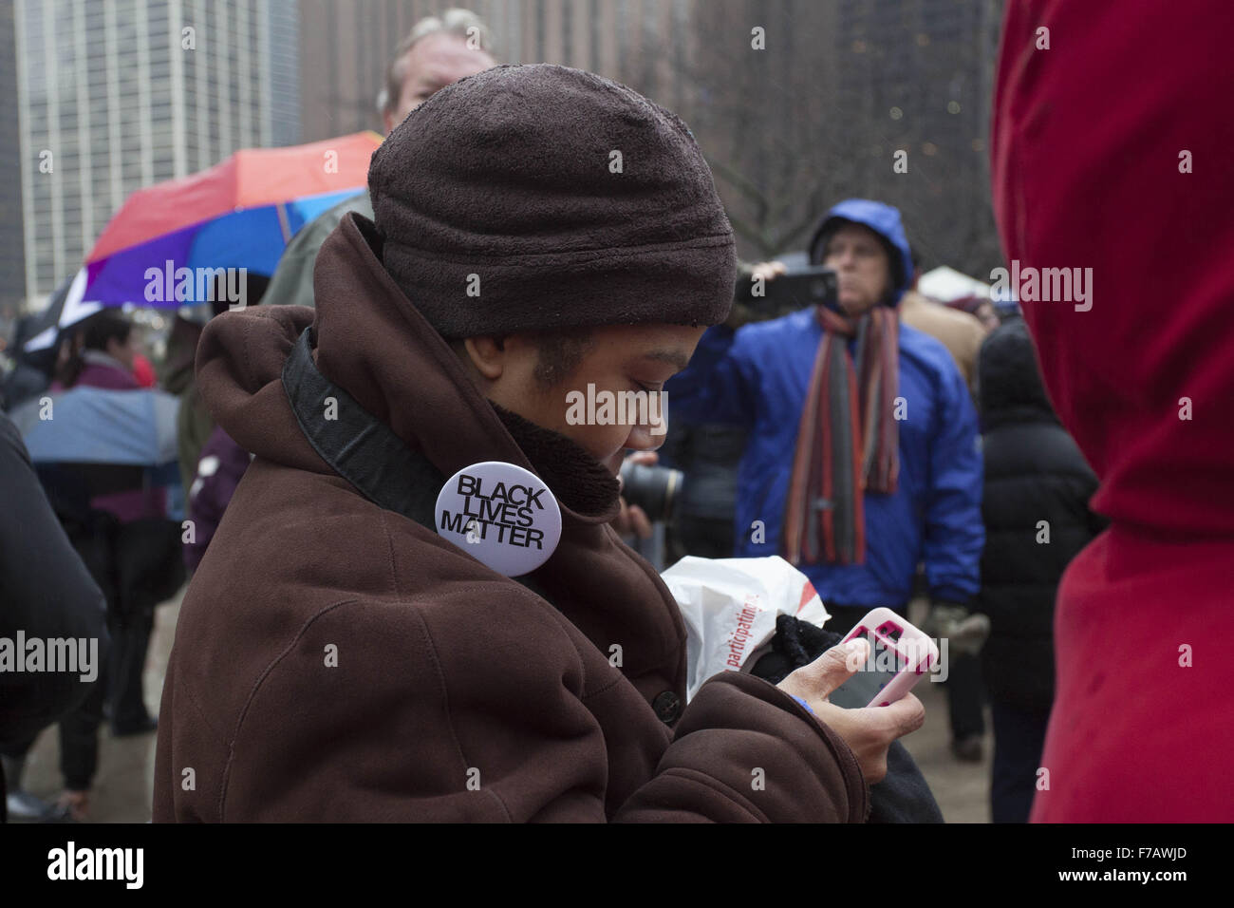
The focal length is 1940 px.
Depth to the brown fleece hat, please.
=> I'd say 1.34 metres.
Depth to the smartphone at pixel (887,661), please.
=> I'd say 1.47 metres.
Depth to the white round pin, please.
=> I'd say 1.34 metres.
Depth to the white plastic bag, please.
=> I'd say 1.55 metres.
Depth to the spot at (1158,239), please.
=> I'd say 1.20 metres.
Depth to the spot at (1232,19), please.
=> I'd say 1.15 metres.
